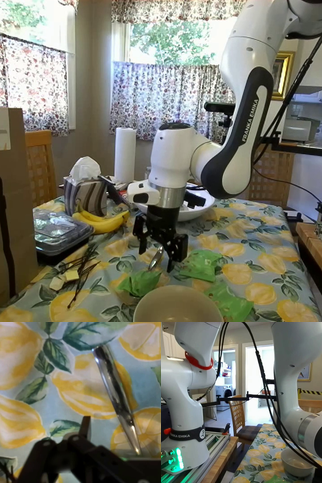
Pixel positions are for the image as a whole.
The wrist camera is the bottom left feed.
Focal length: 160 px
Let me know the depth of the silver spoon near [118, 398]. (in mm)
160
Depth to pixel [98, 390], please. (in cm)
16.8
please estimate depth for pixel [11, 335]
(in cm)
15.2
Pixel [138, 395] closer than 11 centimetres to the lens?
nope
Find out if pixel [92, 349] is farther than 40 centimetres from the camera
nope
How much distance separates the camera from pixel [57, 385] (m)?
0.175
